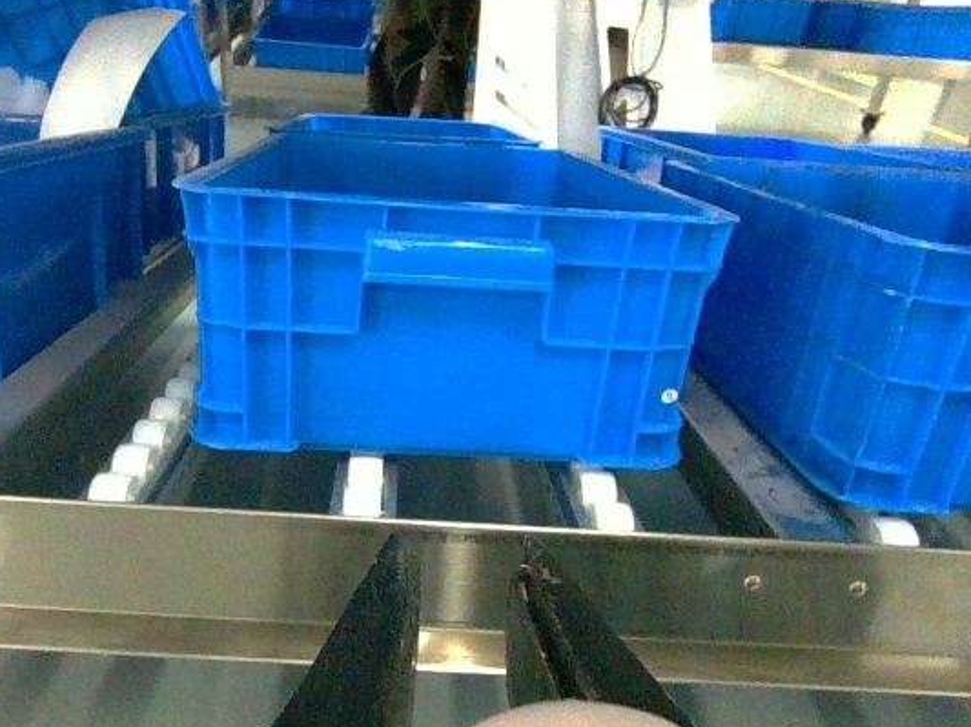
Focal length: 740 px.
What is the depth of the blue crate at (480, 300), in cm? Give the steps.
Real size ≈ 28.8 cm
Edges: (200, 288), (698, 311)
Size in pixels = √((698 − 200)² + (311 − 288)²) = 499 px
Distance from the camera = focal length × real size / size in pixels = 740 × 28.8 / 499 = 42.7 cm
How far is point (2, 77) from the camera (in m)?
0.804
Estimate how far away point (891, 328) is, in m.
0.410
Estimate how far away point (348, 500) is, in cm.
42.7
